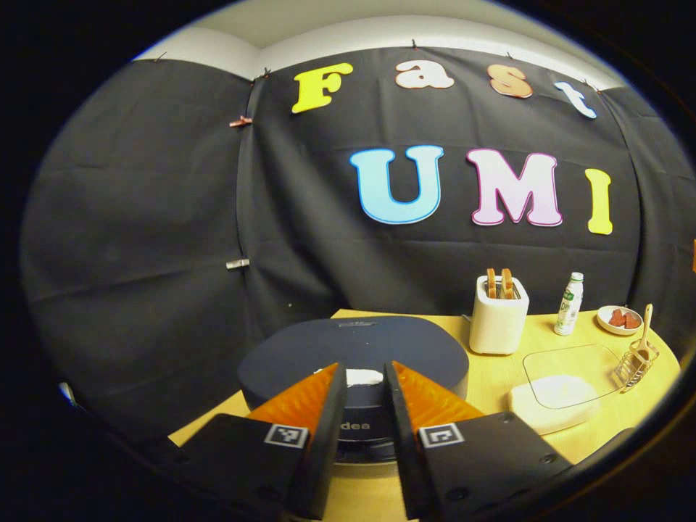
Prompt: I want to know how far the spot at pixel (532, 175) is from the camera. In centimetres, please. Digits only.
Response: 55.9

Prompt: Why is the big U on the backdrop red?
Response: It isn't red, the big U is light blue.

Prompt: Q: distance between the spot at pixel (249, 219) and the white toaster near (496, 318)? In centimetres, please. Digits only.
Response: 96.4

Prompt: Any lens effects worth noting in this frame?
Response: Strong fisheye distortion, dark corners

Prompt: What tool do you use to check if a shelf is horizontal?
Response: A spirit level

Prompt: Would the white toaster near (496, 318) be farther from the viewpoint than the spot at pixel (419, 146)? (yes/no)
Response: No

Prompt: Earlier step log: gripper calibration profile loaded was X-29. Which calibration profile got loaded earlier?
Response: X-29

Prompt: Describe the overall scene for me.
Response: A two-fingered gripper with orange pads points at a dark rounded appliance on a light wood table. Various kitchen items sit on the right side of the table, including a bottle and a small bowl. Black fabric hangs behind with big colorful letters on it.

